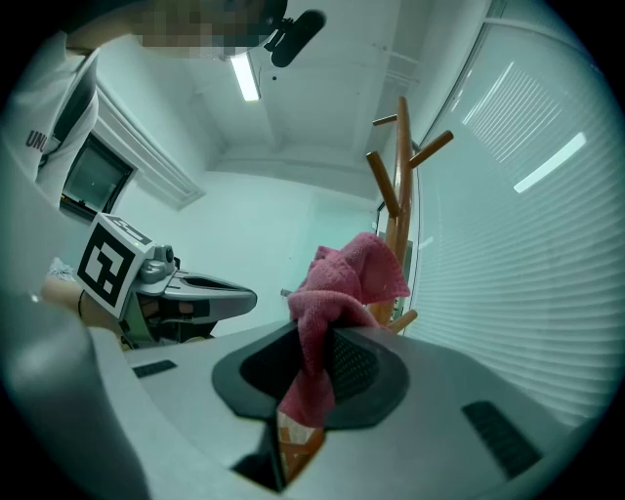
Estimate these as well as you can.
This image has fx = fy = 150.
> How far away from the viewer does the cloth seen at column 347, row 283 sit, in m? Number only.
0.10
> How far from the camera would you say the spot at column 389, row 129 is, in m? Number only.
1.33
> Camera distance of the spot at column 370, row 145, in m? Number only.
1.59
